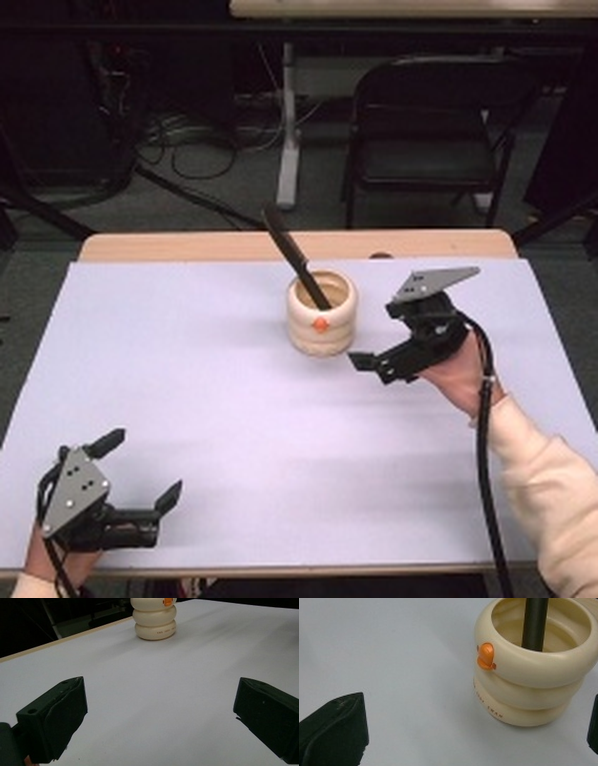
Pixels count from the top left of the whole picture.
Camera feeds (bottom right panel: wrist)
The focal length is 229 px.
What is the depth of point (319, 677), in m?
0.285
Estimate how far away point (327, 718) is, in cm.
6.6
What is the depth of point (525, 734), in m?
0.229
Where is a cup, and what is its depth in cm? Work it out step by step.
Position in the image: (537, 666)
Edge pixels: (476, 656), (596, 661)
Size in the image = sqrt((596 - 476)**2 + (661 - 656)**2) = 120 px
Physical size ~ 8.8 cm
Depth = focal length * physical size / size in the image = 229 * 8.8 / 120 = 16.8 cm
